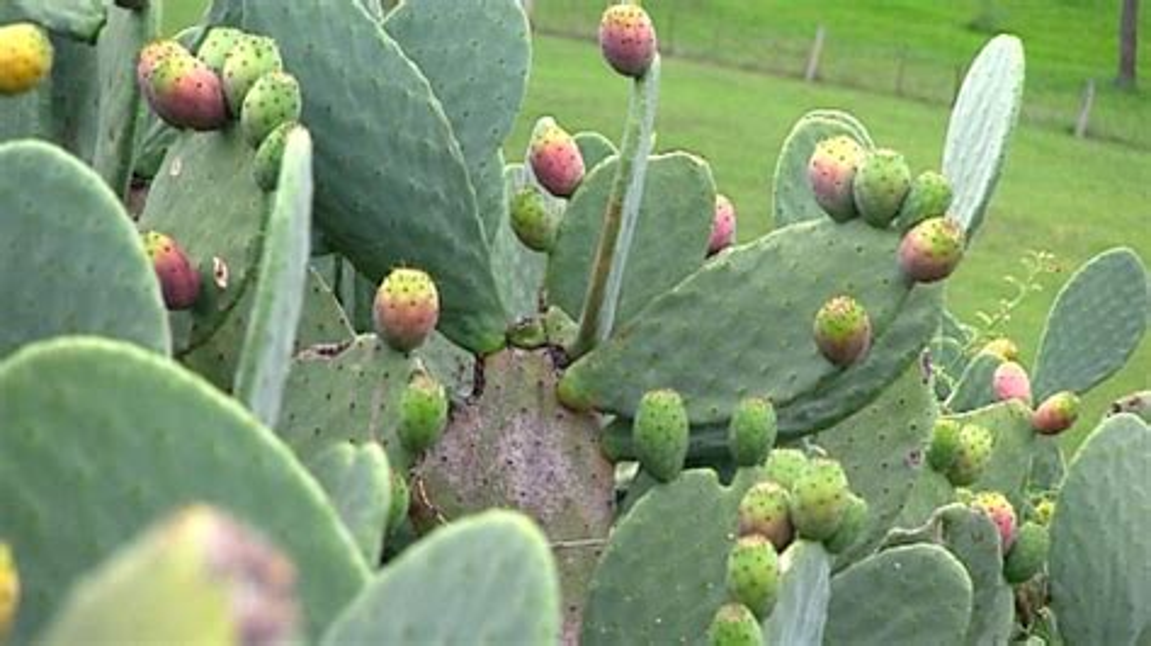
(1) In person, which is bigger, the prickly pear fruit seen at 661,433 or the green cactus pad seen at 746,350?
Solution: The green cactus pad
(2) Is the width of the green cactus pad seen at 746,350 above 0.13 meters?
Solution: Yes
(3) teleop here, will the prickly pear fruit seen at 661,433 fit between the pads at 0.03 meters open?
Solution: No
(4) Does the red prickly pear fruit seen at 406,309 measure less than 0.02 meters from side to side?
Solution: No
